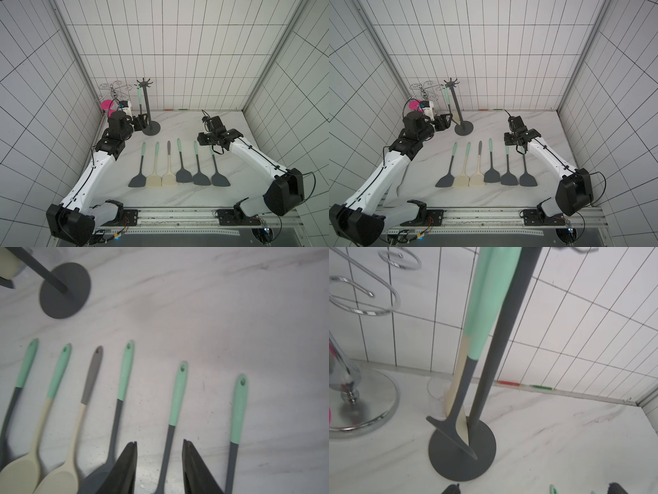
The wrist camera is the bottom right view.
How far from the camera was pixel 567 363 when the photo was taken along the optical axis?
1.881 feet

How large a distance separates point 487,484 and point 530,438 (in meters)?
0.152

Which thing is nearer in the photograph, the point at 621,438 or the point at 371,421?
the point at 371,421

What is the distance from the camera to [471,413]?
13.05 inches

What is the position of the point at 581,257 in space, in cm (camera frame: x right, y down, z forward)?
(18.3, -21.8, 38.0)

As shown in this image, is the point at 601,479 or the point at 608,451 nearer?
the point at 601,479

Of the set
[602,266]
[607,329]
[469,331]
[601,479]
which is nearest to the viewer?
[469,331]

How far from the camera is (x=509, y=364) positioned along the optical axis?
0.576 meters

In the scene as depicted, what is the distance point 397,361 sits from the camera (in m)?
0.553

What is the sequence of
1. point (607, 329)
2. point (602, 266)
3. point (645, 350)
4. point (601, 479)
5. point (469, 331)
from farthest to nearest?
point (645, 350) → point (607, 329) → point (601, 479) → point (602, 266) → point (469, 331)

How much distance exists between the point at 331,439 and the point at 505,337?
34.7 cm

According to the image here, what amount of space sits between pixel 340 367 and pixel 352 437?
0.376ft

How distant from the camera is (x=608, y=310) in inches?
17.91

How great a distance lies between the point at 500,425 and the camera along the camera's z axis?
18.81 inches

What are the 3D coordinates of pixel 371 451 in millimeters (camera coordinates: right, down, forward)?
(-207, 135, 377)

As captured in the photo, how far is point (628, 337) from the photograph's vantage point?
512 mm

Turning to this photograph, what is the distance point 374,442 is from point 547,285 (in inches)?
17.70

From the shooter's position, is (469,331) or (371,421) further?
(371,421)

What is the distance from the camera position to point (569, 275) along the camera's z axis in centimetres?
40.4

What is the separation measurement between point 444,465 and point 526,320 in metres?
0.353

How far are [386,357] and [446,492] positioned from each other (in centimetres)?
52.1

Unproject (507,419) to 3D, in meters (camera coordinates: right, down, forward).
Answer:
(0.040, 0.119, 0.492)

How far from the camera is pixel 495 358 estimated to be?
258 millimetres
